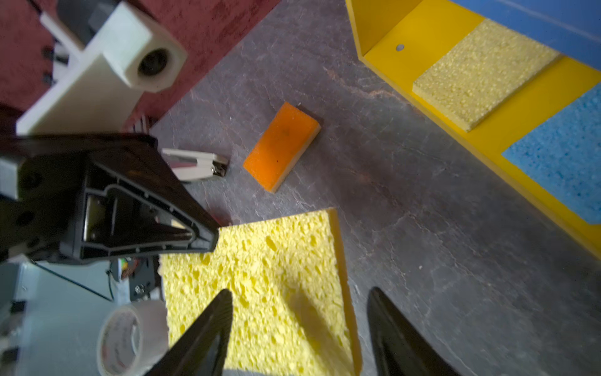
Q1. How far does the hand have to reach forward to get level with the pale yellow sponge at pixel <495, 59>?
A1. About 17.8 centimeters

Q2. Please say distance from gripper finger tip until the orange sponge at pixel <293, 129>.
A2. About 24.4 centimeters

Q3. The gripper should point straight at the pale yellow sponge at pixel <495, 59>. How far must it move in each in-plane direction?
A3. Right by 19.8 centimeters / up by 9.8 centimeters

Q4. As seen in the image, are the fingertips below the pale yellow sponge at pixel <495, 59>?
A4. Yes

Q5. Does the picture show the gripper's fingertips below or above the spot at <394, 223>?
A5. Below

